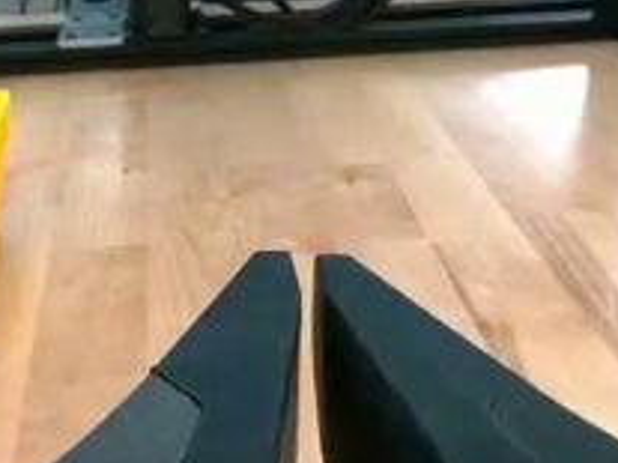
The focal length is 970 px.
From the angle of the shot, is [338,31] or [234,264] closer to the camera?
[234,264]

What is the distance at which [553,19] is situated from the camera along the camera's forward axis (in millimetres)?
778

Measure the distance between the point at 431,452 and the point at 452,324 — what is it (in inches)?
14.08

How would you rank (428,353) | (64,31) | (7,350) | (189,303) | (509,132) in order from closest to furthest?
(428,353)
(7,350)
(189,303)
(509,132)
(64,31)

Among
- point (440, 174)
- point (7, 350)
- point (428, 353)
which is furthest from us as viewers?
point (440, 174)

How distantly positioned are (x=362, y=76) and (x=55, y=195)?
0.873 feet

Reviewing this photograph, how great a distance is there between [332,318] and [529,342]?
33.3cm

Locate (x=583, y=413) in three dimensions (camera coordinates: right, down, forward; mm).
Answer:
(98, 65, 370)

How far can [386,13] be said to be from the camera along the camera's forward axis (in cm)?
78.6

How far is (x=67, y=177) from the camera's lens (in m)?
0.552

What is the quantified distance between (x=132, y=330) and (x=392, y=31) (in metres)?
0.415

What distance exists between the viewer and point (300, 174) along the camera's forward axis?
555 millimetres

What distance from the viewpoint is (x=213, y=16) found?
0.772 metres

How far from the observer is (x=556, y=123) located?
618 millimetres

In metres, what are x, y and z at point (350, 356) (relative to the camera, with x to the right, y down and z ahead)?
(0.003, 0.011, 0.086)

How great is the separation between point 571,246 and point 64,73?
0.412 meters

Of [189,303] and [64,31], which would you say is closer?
[189,303]

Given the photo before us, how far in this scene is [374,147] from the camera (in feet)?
1.937

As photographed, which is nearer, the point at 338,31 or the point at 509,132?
the point at 509,132

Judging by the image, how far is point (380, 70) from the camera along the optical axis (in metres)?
0.717

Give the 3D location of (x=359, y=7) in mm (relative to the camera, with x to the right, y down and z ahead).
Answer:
(38, -173, 743)

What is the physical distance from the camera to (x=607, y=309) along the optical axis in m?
0.432
